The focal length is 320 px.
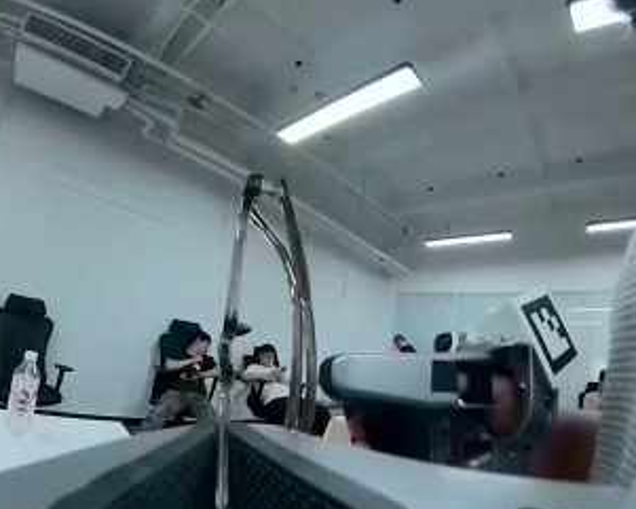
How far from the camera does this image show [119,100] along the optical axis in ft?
7.170

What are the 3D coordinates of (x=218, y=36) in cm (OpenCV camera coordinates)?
(-77.7, -199.7, 248.9)

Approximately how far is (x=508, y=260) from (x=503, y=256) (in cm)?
10.3

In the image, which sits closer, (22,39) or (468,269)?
(22,39)

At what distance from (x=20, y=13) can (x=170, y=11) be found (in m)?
1.350

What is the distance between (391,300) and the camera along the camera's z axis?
6.418 metres

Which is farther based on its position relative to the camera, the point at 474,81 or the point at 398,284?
the point at 398,284

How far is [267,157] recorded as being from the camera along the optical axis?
4039 millimetres

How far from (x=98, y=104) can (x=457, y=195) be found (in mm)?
4882

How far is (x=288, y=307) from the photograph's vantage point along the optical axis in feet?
14.037

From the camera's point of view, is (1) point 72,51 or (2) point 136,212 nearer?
(1) point 72,51

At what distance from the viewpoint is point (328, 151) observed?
428.0cm

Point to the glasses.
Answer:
(233, 284)

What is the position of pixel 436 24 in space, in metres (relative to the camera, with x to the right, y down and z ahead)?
(1.077, -1.856, 2.397)

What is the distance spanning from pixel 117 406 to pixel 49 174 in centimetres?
235.0

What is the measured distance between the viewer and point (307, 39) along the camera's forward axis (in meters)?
2.593

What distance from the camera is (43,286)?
2036 millimetres

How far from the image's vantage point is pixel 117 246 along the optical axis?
2.612m
